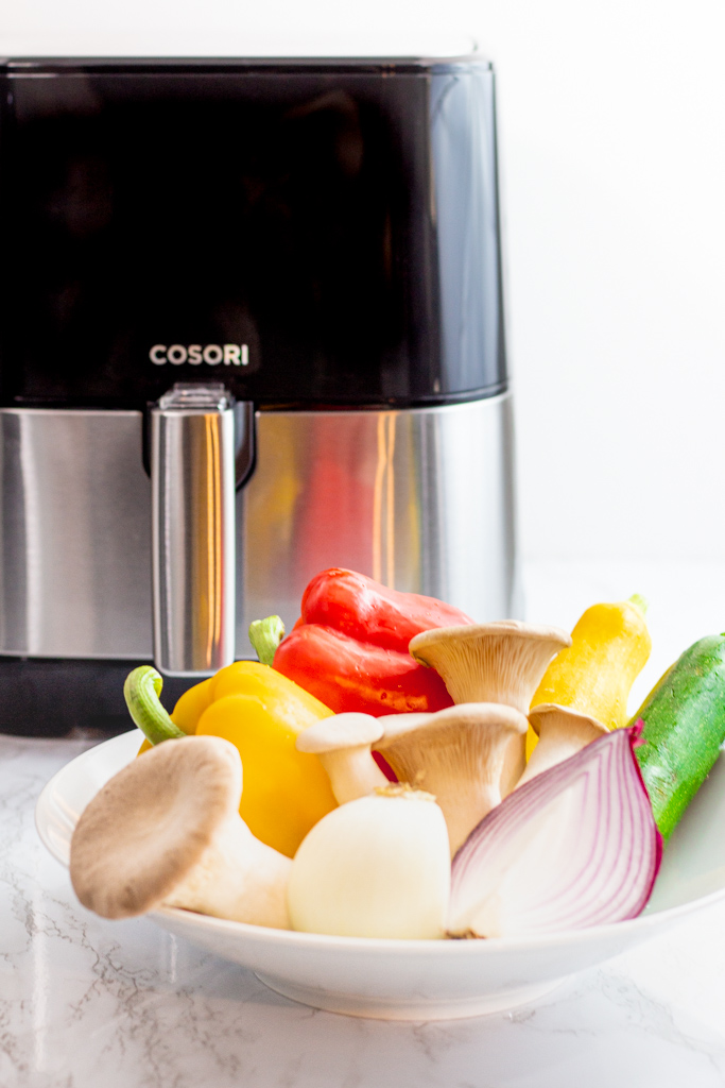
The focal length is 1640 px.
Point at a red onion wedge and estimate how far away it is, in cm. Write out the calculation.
Position in the image: (560, 850)
Edge pixels: (452, 935), (643, 784)
Span in pixels = √((643 - 452)² + (935 - 784)²) = 243 px
Physical span ≈ 8.5 cm
Depth = focal length · physical span / span in pixels = 1640 · 8.5 / 243 = 57.4 cm
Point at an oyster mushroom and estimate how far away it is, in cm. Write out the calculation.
Position in the image: (177, 842)
Edge pixels: (82, 815), (288, 871)
Span in pixels = √((288 - 82)² + (871 - 815)²) = 213 px
Physical span ≈ 7.4 cm
Depth = focal length · physical span / span in pixels = 1640 · 7.4 / 213 = 57.0 cm
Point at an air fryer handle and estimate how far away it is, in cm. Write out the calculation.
Position in the image: (192, 528)
Edge pixels: (192, 674), (194, 384)
Span in pixels = √((194 - 192)² + (674 - 384)²) = 290 px
Physical span ≈ 14.3 cm
Depth = focal length · physical span / span in pixels = 1640 · 14.3 / 290 = 80.9 cm
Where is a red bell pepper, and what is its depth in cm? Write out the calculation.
Position in the image: (364, 646)
Edge pixels: (295, 625), (443, 681)
Span in pixels = √((443 - 295)² + (681 - 625)²) = 158 px
Physical span ≈ 6.9 cm
Depth = focal length · physical span / span in pixels = 1640 · 6.9 / 158 = 71.6 cm
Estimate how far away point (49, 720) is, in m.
0.889
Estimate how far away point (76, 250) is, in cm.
84.6
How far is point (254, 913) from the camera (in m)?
0.576
